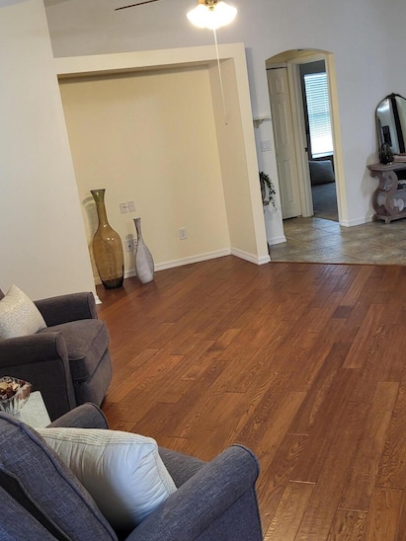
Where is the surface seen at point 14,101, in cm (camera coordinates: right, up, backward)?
(-157, 142, -509)

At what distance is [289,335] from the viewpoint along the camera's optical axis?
4.35 meters

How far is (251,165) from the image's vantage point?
610 centimetres

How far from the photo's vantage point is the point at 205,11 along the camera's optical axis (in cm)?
428

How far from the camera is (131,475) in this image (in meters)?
1.64

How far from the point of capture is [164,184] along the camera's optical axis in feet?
21.5

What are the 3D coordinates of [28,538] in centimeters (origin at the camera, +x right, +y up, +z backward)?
(-36, -55, -131)

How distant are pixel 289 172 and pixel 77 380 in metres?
5.69

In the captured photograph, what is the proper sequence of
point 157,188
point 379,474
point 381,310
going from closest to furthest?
point 379,474 < point 381,310 < point 157,188

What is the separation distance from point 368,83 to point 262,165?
1.77 meters

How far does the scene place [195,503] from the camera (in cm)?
166

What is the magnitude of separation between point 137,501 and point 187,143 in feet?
17.3

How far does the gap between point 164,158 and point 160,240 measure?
2.93 feet

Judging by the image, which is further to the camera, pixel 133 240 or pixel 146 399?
pixel 133 240

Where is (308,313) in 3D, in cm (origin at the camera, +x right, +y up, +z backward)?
(83, -33, -473)

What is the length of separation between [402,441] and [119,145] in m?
4.41

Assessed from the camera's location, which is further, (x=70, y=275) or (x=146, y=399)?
(x=70, y=275)

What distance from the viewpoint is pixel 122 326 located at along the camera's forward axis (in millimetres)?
5093

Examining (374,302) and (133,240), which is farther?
(133,240)

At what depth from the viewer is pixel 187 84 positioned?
6.41 meters

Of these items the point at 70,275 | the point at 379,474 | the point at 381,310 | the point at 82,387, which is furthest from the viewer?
the point at 70,275

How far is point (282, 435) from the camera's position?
3.05 m

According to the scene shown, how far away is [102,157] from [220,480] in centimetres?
495
